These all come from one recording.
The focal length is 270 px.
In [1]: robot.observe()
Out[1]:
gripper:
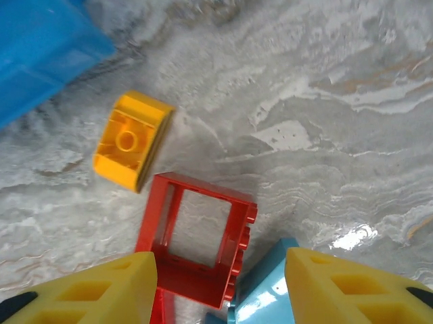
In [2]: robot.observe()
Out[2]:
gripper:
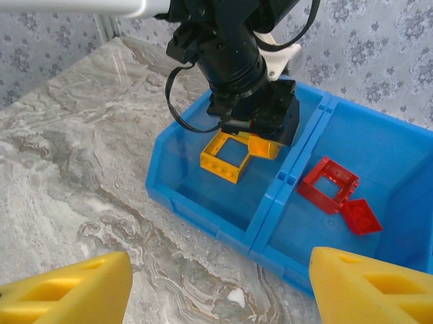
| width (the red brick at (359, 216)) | 3.7 cm |
